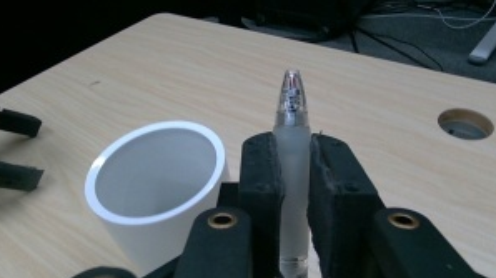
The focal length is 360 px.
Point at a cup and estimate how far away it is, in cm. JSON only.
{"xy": [157, 190], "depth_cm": 27.2}
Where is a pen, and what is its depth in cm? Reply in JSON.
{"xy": [292, 173], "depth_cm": 9.3}
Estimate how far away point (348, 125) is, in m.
0.373
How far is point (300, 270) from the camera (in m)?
0.096
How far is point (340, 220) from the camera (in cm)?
7.4
